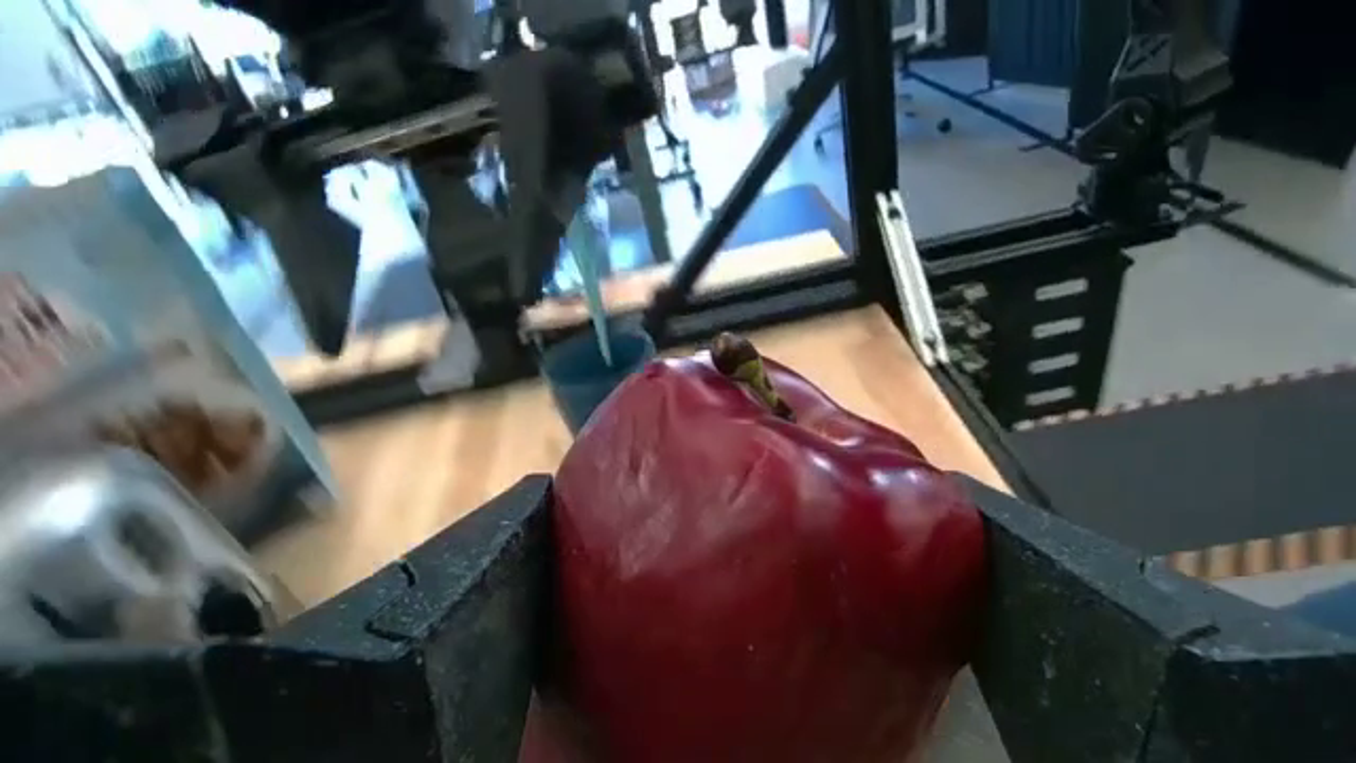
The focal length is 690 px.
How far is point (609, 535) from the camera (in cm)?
8.6
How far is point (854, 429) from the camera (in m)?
0.099
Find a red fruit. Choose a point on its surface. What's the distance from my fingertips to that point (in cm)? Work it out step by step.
Where the fingertips would meet: at (748, 508), depth ~ 11.0 cm
Red fruit: at (770, 539), depth ~ 7.8 cm
Ahead = object depth - fingertip depth = 7.8 - 11.0 = -3.2 cm
Right of the fingertips ~ 0.0 cm
Down from the fingertips ~ -0.2 cm
Total distance = sqrt(ahead**2 + right**2 + down**2) = sqrt((-3.2)**2 + 0.0**2 + (-0.2)**2) = 3.2 cm
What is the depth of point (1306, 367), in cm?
165.5
